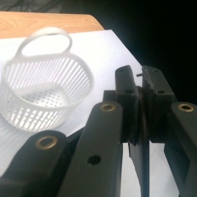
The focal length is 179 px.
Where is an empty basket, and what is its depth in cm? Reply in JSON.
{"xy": [43, 94], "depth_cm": 33.8}
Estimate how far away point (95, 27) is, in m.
0.648
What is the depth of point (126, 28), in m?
1.263
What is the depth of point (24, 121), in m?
0.260
